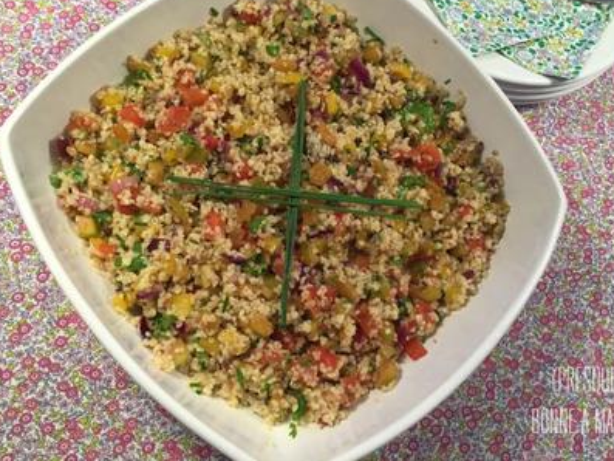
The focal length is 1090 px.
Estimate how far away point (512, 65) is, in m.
0.585
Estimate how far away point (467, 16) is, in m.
0.594
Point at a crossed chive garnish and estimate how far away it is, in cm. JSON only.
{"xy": [297, 197], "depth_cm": 48.7}
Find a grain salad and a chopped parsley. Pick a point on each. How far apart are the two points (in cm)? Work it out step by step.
Grain salad: pixel (243, 239), depth ≈ 48.9 cm
Chopped parsley: pixel (297, 412), depth ≈ 47.2 cm
Offset across the image ≈ 7.8 cm
Depth offset = 48.9 − 47.2 = 1.7 cm
Total distance = √(offset across the image² + depth offset²) = √(7.8² + 1.7²) = 8.0 cm
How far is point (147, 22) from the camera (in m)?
0.506
